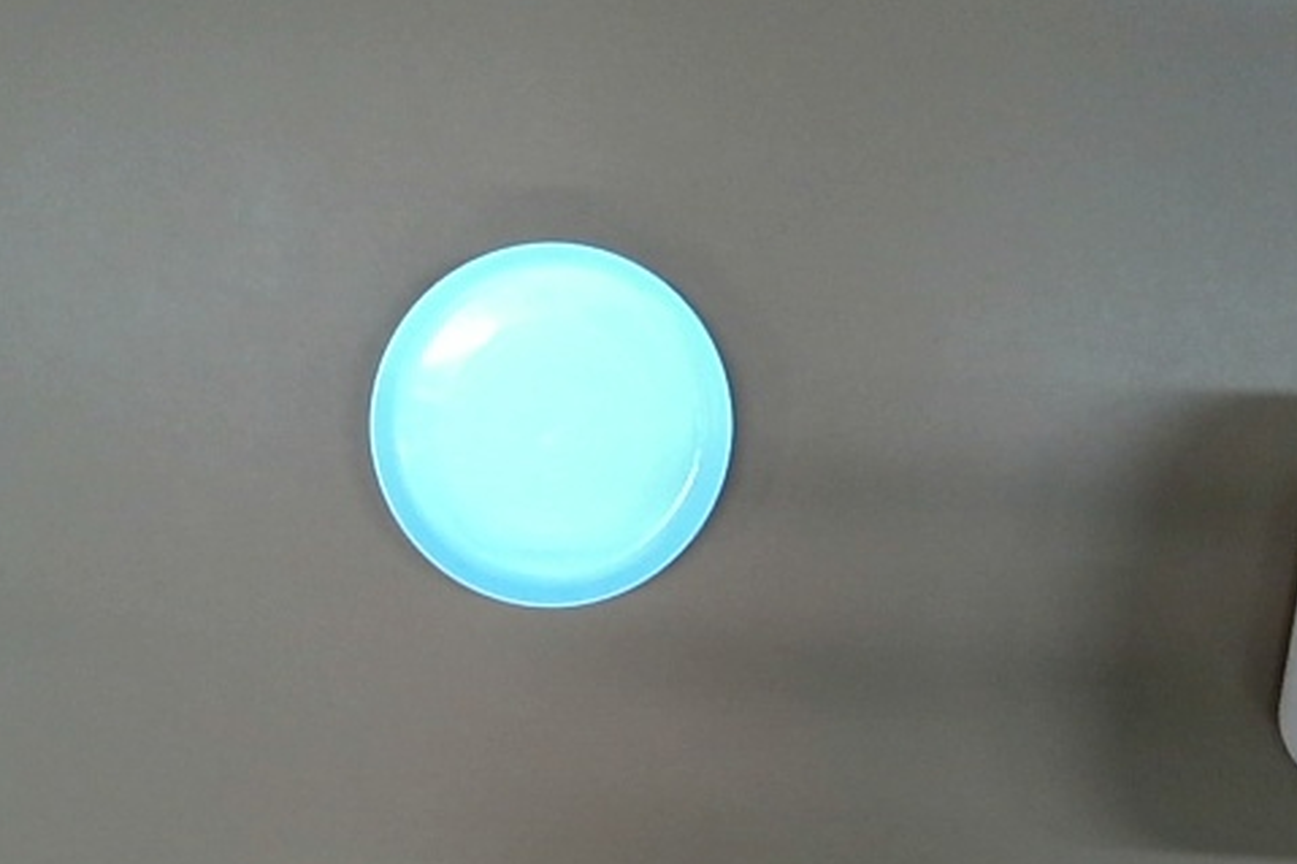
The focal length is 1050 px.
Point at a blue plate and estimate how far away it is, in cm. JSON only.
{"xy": [548, 396], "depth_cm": 54.8}
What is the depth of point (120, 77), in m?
0.530
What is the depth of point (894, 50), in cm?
52.1
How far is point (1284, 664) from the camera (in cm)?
57.0
